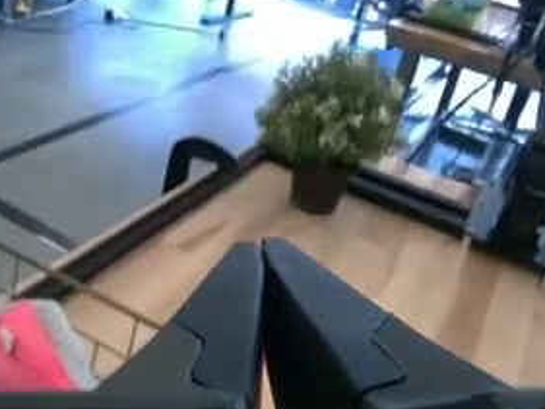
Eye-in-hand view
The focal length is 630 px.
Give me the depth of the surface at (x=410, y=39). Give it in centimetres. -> around 209.7 cm
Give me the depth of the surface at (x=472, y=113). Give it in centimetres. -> around 326.5 cm
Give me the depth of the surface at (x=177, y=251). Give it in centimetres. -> around 71.5 cm
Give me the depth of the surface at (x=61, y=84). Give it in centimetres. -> around 322.8 cm
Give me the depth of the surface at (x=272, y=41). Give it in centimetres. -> around 486.6 cm
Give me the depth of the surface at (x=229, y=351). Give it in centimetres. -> around 6.7 cm
